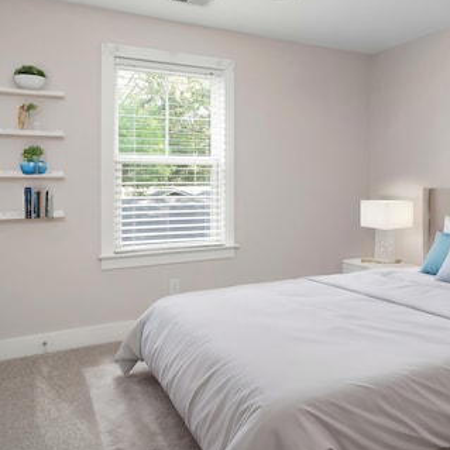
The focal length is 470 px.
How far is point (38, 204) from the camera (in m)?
3.449
